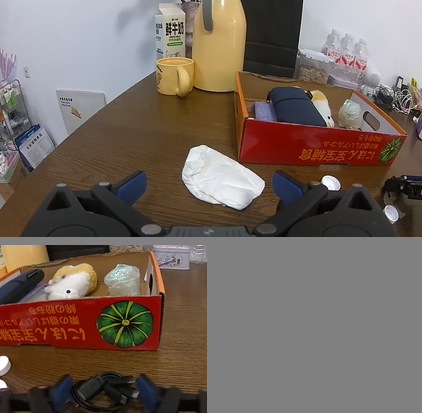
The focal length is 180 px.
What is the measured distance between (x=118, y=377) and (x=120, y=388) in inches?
0.44

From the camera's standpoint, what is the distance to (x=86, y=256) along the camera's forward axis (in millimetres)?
366

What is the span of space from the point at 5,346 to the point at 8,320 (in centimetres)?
5.9

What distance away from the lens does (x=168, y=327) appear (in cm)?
23.6

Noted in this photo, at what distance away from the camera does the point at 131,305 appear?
0.555 ft

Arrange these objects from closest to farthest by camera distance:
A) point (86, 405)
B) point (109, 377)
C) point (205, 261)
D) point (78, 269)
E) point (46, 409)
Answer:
point (46, 409)
point (86, 405)
point (109, 377)
point (78, 269)
point (205, 261)

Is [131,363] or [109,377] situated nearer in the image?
[109,377]

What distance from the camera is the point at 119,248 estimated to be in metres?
0.474

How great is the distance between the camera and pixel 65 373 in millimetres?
191

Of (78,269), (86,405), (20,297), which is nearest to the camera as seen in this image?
(86,405)

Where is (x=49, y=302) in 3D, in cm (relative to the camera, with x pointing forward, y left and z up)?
(18.3, 5.7, 2.9)

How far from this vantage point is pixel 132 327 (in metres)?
0.185

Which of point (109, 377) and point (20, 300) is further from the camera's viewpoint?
point (20, 300)

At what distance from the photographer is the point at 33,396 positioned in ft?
0.264

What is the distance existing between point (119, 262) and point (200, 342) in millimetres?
240

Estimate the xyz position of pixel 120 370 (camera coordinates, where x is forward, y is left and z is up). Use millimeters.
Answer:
(184, -18, -44)

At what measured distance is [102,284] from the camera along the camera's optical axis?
0.392 meters

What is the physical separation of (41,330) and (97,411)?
121 millimetres

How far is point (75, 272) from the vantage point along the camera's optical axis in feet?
1.054

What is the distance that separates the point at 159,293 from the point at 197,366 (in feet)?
0.289

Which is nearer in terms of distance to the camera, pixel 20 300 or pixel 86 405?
pixel 86 405

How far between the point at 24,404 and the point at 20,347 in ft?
0.585

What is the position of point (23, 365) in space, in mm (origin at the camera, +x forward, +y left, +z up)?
(208, 102, -46)
